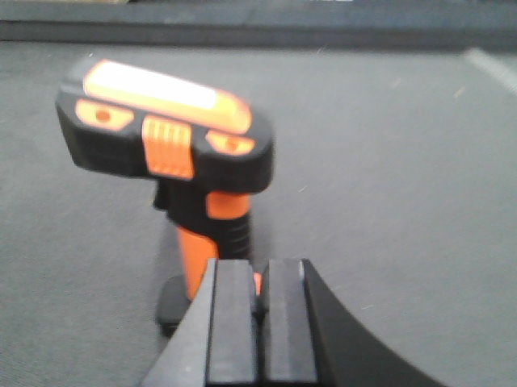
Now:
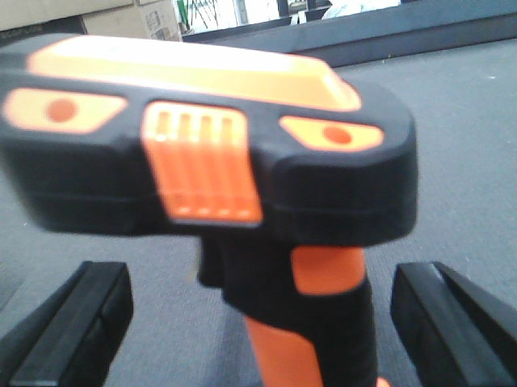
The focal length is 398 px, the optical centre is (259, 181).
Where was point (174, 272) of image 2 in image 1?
[124, 209]
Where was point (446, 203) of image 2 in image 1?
[329, 180]
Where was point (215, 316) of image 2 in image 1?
[154, 241]
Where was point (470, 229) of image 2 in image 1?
[339, 200]
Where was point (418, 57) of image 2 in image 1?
[349, 53]
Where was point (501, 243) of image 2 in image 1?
[354, 211]
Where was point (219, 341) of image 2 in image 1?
[155, 257]
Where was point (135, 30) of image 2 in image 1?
out of view
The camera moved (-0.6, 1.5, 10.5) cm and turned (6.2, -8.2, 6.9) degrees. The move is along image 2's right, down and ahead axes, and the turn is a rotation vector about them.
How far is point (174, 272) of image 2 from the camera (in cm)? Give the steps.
In image 1: (124, 209)
Lens distortion: small
Without the rotation = (124, 209) rotated by (-6.2, 8.2, -6.9) degrees = (190, 263)
Shift in x = 190 - 174 = 16 px
Pixels from centre = 190 - 259 = -69 px
Depth = (focal length * move right - pixels from centre * move ahead) / shift = (398 * (-0.6) - (-69) * 10.5) / 16 = (-238.8 - (-724.5)) / 16 = 485.7 / 16 = 30.4 cm
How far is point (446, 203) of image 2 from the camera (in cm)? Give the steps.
In image 1: (329, 180)
Lens distortion: small
Without the rotation = (329, 180) rotated by (-6.2, 8.2, -6.9) degrees = (392, 212)
Shift in x = 392 - 446 = -54 px
Pixels from centre = 392 - 259 = 133 px
Depth = (focal length * move right - pixels from centre * move ahead) / shift = (398 * (-0.6) - 133 * 10.5) / (-54) = (-238.8 - 1396.5) / (-54) = -1635.3 / (-54) = 30.3 cm
